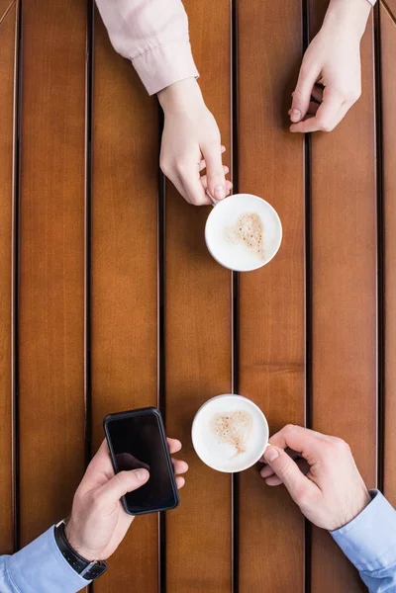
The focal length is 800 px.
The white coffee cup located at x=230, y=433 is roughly 10.4 centimetres across.
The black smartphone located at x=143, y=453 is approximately 7.6 centimetres in width.
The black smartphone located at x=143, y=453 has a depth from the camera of 106.6 centimetres.
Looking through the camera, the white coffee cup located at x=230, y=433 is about 105.2 centimetres away.
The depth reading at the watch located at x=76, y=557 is 105.9 centimetres.
